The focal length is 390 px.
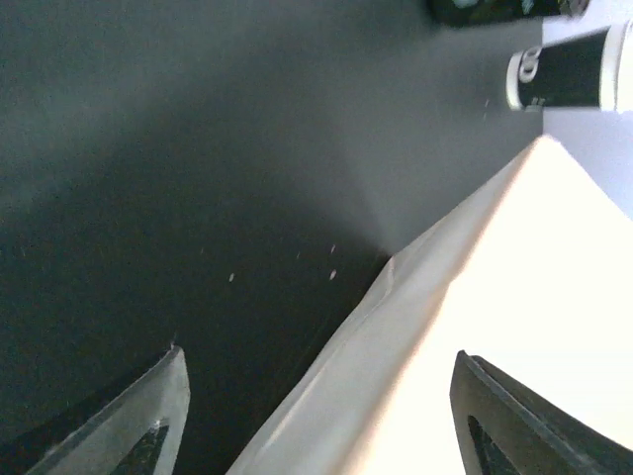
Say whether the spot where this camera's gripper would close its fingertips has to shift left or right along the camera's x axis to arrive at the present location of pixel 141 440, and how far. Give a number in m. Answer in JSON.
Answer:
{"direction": "left", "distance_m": 0.037}

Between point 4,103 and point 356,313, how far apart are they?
0.218 meters

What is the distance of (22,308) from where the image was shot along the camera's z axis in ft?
0.440

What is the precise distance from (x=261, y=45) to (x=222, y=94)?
0.037 m

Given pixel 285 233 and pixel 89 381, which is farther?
pixel 285 233

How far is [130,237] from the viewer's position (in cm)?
15.9

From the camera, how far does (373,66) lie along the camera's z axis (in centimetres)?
26.3

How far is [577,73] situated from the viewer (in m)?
0.396

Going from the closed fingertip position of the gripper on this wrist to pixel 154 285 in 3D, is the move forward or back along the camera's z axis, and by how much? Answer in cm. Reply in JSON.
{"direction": "forward", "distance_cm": 7.3}

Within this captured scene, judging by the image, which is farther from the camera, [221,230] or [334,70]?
[334,70]

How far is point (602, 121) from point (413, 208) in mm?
462

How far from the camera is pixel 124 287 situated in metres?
0.159

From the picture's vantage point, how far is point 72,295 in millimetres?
145

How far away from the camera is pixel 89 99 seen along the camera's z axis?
0.142m

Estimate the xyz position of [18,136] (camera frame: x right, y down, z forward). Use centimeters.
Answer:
(-10.0, -3.5, 12.8)

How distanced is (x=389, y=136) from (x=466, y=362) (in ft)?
0.743

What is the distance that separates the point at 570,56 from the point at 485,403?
0.455 m

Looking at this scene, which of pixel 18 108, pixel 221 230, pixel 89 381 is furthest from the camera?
pixel 221 230

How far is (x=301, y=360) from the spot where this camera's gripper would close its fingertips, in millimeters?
155

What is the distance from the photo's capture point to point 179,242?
0.573 feet

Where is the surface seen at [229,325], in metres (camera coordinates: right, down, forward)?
(-0.046, 0.044, 0.201)

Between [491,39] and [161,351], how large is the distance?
0.427 m

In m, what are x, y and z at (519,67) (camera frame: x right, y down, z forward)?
(0.229, -0.195, 0.436)

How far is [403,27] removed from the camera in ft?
0.927

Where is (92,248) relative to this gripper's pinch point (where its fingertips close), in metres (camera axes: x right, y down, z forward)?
(-0.088, -0.030, 0.053)

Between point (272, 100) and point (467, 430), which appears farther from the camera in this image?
point (272, 100)

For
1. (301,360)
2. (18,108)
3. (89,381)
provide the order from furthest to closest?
(301,360) → (89,381) → (18,108)
